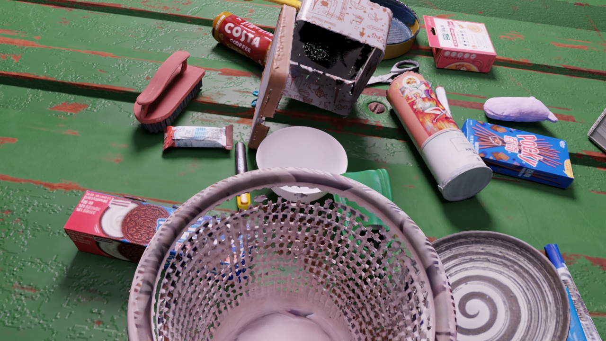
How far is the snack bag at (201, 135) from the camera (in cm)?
63.9
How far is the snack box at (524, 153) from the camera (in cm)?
66.9
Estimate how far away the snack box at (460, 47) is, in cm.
84.7
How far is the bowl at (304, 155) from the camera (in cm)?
58.2
